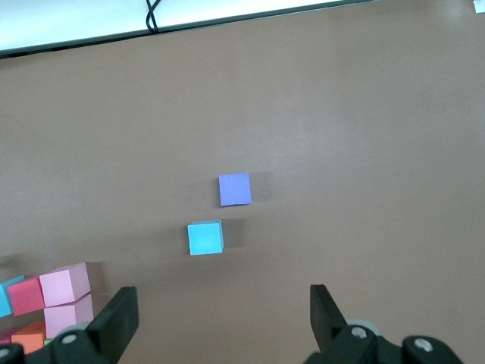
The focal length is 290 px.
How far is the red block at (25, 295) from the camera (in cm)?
57.0
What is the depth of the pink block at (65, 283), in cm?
57.2
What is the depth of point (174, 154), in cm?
62.3
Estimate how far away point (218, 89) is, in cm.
62.3
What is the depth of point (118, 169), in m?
0.624
